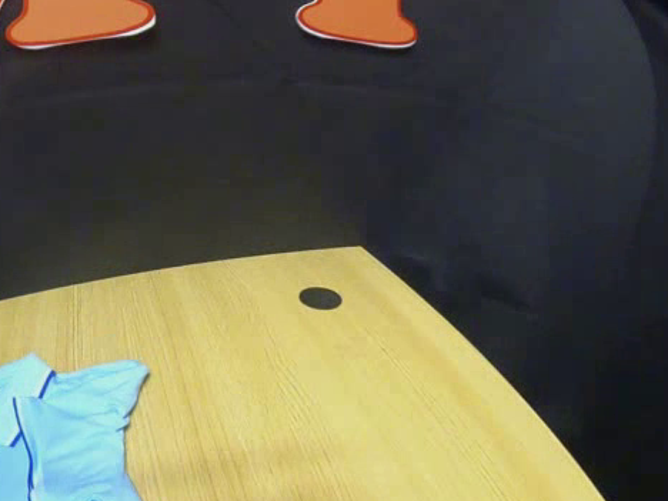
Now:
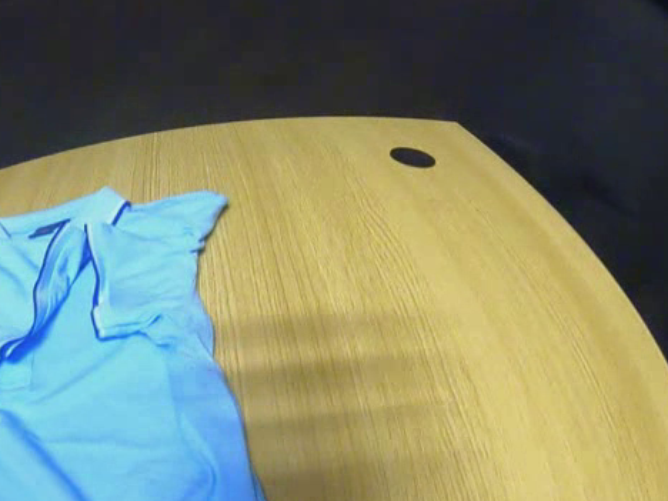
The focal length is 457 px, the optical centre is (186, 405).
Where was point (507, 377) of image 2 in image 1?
out of view
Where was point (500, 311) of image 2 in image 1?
[410, 455]
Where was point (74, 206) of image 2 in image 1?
[2, 373]
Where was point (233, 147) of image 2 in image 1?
[149, 303]
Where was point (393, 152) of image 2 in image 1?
[302, 294]
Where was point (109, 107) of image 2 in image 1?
[31, 260]
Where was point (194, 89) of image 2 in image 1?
[112, 241]
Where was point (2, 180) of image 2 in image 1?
out of view
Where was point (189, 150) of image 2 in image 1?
[107, 306]
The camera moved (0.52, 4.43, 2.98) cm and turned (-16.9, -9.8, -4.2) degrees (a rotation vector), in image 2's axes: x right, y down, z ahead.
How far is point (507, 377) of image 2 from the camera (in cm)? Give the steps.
Match in image 1: out of view, so can't triangulate
Depth by eye ≈ 24.9 cm
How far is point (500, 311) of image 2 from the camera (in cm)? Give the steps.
Match in image 1: (410, 455)
Lens distortion: too large to triangulate
Depth by eye ≈ 27.6 cm
